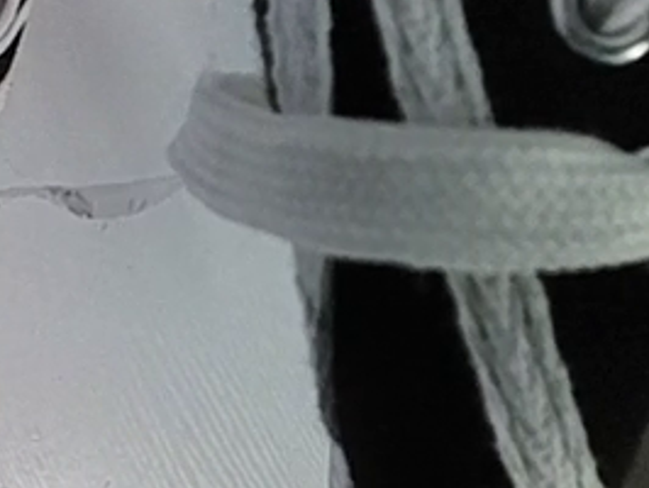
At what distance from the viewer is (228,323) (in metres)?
0.458

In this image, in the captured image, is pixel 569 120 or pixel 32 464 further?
pixel 32 464

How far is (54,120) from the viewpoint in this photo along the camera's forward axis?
0.410 meters

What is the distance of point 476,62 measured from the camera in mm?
60

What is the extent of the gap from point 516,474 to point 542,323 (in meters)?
0.013

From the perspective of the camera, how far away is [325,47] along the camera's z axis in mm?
62

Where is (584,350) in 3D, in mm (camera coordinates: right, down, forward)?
(20, 9, 63)

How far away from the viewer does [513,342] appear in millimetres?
63

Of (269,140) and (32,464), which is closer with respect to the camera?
(269,140)

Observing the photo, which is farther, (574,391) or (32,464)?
(32,464)

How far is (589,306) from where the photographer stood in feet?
0.206

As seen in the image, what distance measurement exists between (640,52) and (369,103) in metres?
0.022

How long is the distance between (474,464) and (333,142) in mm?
28

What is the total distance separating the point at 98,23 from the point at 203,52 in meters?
0.066

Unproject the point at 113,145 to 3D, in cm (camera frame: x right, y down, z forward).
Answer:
(-11.2, -5.0, 42.8)

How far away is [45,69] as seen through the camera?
0.409m

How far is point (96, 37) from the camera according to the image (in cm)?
42.8

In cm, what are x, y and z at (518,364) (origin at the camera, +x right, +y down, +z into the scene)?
(1.5, 1.0, 6.3)

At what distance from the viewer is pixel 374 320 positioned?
66mm

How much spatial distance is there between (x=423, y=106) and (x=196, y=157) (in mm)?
20
